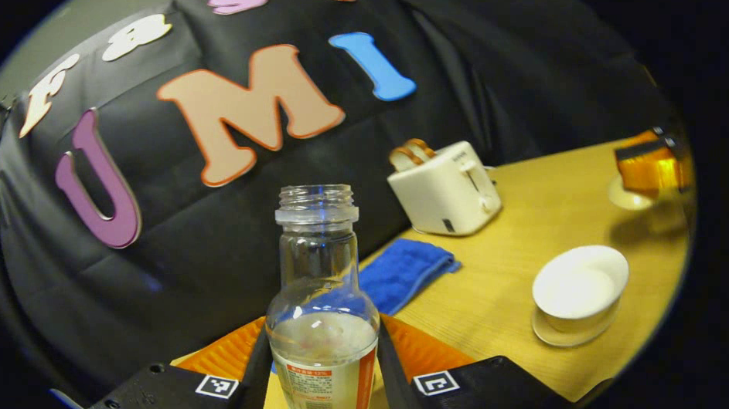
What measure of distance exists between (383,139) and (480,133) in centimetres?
36.8

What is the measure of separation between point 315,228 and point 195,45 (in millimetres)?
559

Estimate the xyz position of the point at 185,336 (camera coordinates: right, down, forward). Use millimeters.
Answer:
(-323, 286, 310)

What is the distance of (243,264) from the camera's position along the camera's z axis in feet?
1.188

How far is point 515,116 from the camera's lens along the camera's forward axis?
58.6 cm

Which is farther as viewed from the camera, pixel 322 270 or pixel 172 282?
pixel 172 282

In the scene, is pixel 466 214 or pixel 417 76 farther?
pixel 417 76

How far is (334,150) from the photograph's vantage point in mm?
439

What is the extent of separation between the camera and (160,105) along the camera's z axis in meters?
0.293

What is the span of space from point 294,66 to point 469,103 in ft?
1.613

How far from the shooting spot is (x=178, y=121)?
30.9 centimetres

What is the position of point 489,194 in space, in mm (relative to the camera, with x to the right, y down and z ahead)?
(229, -22, 409)

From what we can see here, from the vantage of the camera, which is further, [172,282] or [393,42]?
[393,42]

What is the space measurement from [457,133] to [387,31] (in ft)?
1.256

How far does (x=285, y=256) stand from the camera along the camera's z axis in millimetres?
105

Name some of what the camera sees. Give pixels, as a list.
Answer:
- towel (405,272)
- teacup (579,291)
- tabletop (495,291)
- water bottle (322,313)

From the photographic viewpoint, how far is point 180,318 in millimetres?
309

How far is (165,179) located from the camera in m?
0.303
